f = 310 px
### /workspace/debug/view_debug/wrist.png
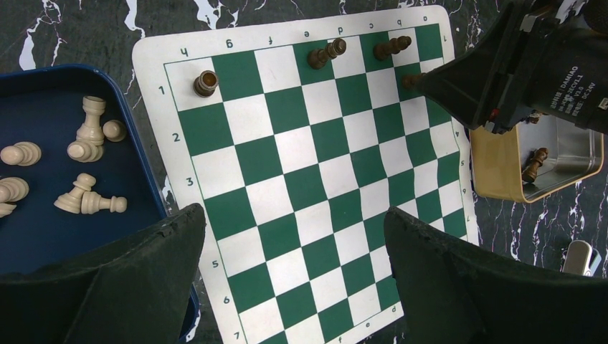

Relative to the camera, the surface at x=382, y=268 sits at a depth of 34.2 cm.
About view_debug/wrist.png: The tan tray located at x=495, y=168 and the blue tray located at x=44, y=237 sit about 43.9 cm from each other.
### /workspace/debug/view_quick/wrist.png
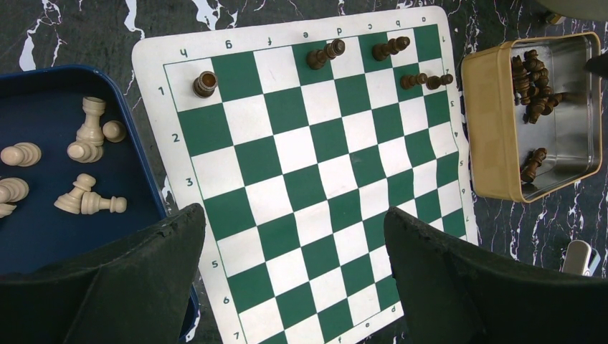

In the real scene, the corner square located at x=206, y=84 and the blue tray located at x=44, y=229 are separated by 15.3 cm, point to point.
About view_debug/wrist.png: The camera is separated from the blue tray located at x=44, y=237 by 21.5 cm.
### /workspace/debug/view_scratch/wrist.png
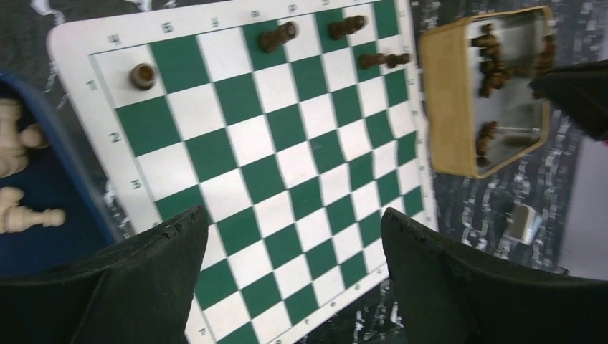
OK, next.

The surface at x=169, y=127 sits 23.8 cm from the camera.
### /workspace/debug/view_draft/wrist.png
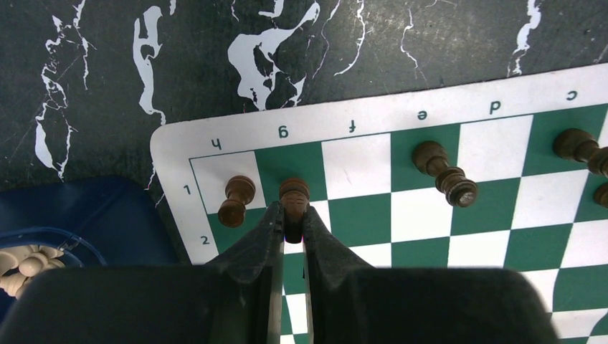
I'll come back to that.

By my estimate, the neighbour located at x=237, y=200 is 15.8 cm from the camera.
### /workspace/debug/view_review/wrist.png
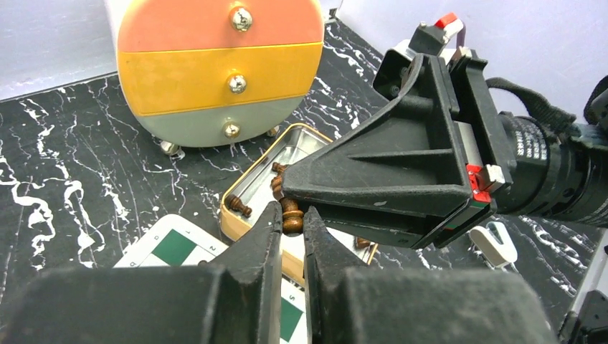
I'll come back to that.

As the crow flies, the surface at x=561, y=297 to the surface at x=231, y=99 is 54.7 cm.
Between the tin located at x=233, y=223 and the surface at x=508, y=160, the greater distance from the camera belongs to the tin located at x=233, y=223.
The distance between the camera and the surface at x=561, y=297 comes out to 45.1 cm.
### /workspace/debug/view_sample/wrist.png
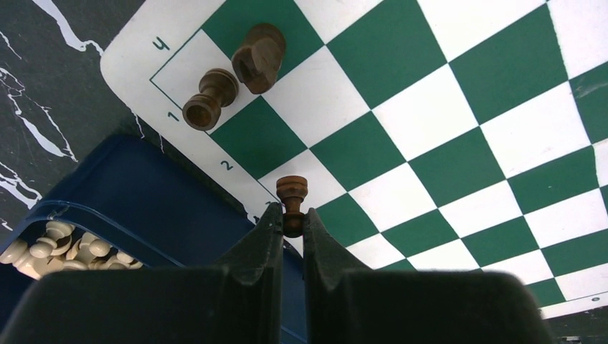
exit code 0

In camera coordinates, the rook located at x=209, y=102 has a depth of 11.9 cm.
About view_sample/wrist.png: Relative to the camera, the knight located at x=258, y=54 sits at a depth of 10.3 cm.
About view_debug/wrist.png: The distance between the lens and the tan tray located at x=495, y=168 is 36.1 cm.
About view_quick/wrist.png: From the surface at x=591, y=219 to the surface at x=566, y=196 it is 9.7 cm.
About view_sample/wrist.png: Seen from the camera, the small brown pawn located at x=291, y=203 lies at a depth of 14.3 cm.
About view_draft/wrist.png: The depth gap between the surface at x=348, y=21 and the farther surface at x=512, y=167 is 2.9 cm.
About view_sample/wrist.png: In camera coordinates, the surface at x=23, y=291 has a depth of 23.1 cm.
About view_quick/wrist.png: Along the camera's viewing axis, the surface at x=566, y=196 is 48.7 cm out.
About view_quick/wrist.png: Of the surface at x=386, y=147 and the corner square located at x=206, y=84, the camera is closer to the corner square located at x=206, y=84.
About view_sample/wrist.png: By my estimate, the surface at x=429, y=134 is 15.0 cm from the camera.
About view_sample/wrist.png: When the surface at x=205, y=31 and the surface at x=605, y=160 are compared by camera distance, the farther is the surface at x=605, y=160.
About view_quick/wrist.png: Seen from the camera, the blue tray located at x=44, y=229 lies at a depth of 21.5 cm.
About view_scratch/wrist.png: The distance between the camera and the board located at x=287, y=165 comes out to 29.5 cm.
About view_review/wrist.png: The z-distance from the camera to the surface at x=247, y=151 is 46.9 cm.
